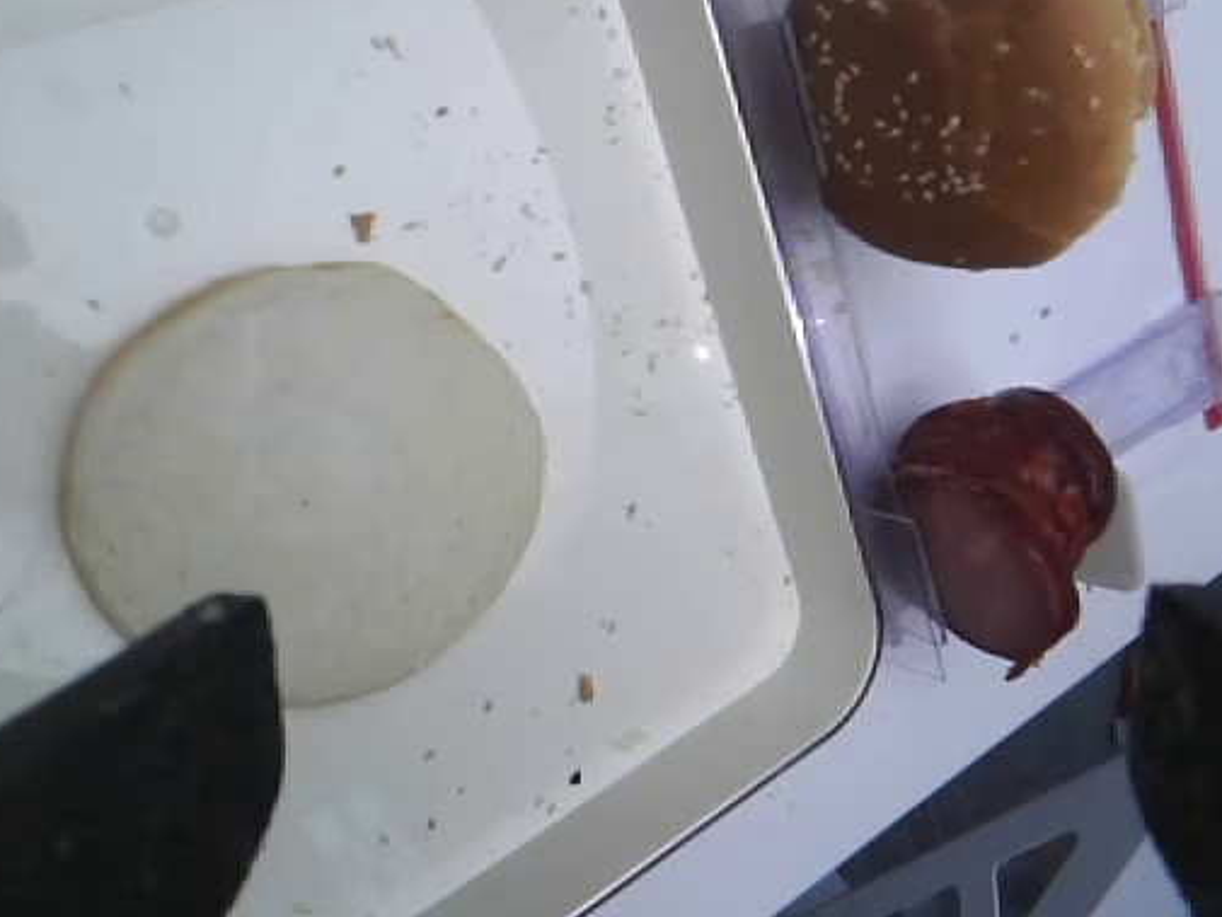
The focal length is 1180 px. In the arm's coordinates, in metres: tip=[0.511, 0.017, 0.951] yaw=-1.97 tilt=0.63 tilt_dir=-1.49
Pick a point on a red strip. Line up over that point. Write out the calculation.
Red strip: at (1174, 158)
Where the gripper would land: (289, 470)
Offset right in the picture ≈ 0.293 m
Offset up in the picture ≈ 0.081 m
Picture right, in the arm's axes = (cos(yaw), sin(yaw)) = (cos(-1.97), sin(-1.97)) = (-0.389, -0.921)
Picture up, in the arm's axes = (-sin(yaw), cos(yaw)) = (0.921, -0.389)
Move = offset right × picture right + offset up × picture up = 0.293 × (-0.389, -0.921) + 0.081 × (0.921, -0.389) = (-0.039, -0.301) m
Target = tip + move = (0.511, 0.017) + (-0.039, -0.301) = (0.472, -0.284) m
Length of the move = √((-0.039)² + (-0.301)²) = 0.304 m
Already lined up (within 0.02 m)? 0.304 ≥ 0.02, so no
